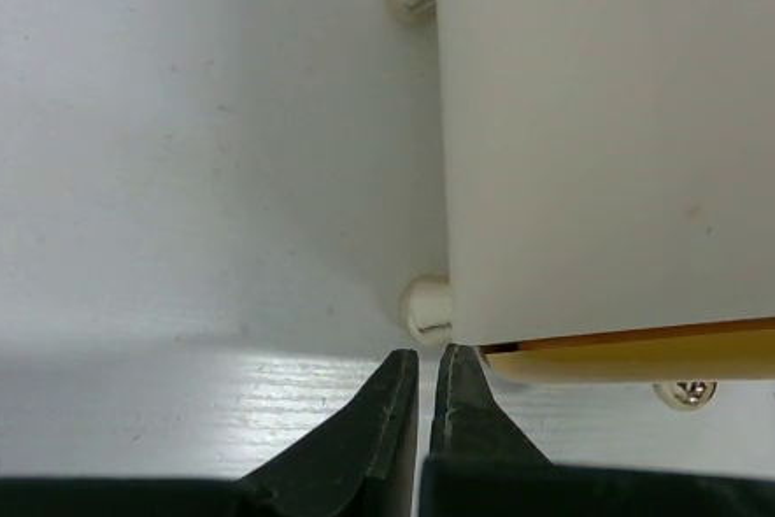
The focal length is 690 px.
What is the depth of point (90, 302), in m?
0.205
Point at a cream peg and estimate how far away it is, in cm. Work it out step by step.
Location: (426, 307)
Opposite edges: (426, 276), (426, 346)
Apparent size = 346 - 276 = 70 px
Real size ~ 2.5 cm
Depth = focal length * real size / apparent size = 690 * 2.5 / 70 = 24.6 cm
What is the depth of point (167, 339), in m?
0.215
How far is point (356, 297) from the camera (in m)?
0.247
